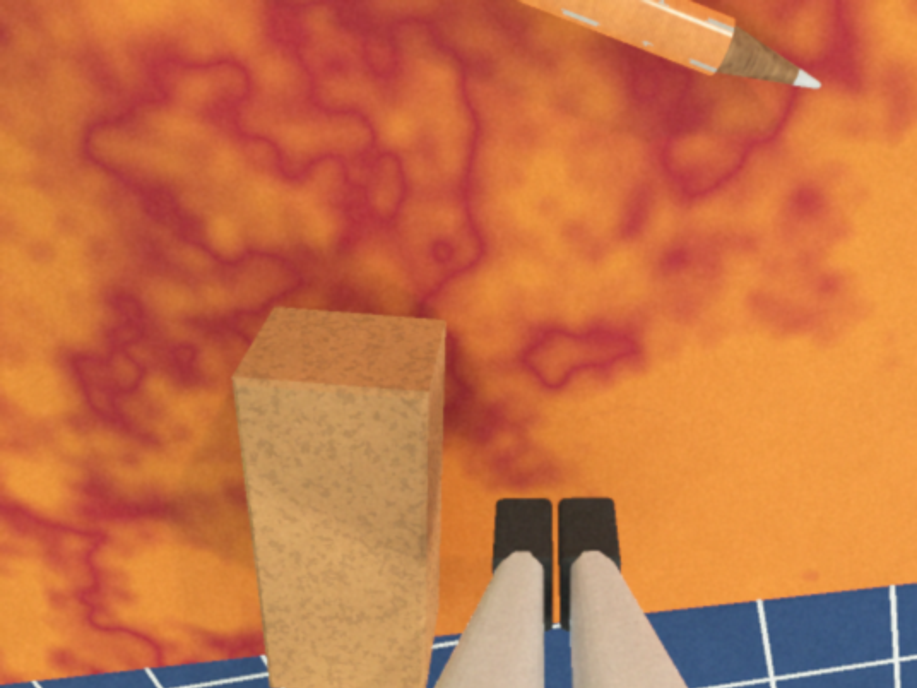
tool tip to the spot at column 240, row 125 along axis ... 1.5 cm
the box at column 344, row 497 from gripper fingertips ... 3.6 cm
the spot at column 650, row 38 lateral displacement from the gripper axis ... 1.2 cm right
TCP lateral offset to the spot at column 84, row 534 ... 8.8 cm left
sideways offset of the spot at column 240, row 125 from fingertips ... 4.5 cm left
